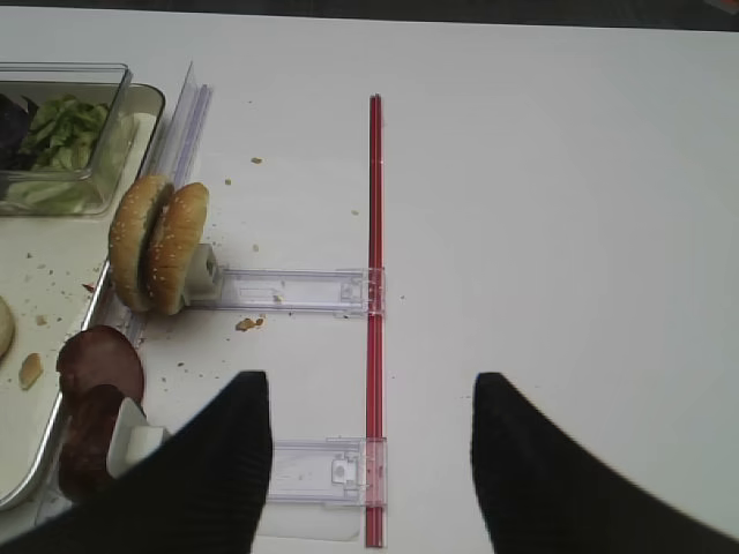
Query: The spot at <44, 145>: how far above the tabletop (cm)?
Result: 2.7 cm.
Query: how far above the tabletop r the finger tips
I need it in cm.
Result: 22.8 cm.
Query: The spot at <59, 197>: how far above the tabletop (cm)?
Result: 1.5 cm.
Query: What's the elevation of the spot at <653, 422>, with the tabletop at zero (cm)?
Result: 0.0 cm.
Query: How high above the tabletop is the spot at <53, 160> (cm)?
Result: 2.3 cm.
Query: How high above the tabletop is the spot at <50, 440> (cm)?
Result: 1.7 cm.
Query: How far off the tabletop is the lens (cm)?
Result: 34.3 cm.
